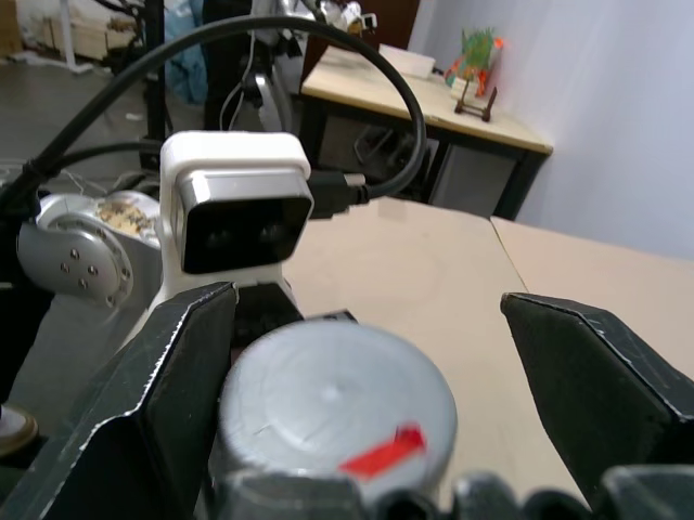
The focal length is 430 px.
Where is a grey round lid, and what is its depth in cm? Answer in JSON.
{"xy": [321, 394], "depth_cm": 8.2}
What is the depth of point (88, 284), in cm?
24.0
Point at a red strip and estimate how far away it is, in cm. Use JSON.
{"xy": [408, 443], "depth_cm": 7.6}
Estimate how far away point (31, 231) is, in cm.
23.4
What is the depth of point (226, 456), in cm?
7.1
